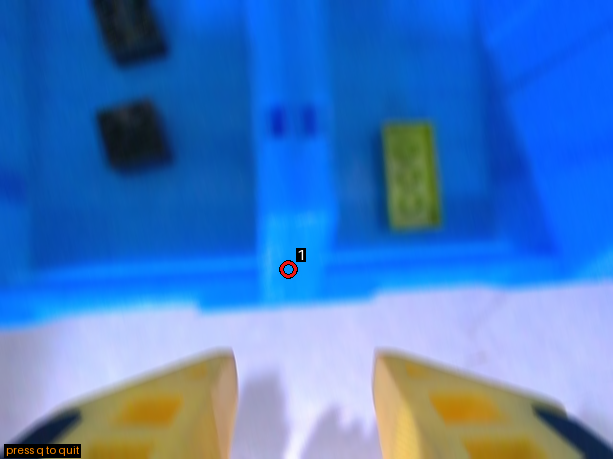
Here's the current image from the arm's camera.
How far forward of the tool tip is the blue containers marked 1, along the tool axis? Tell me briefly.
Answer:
Roughly 5 cm.
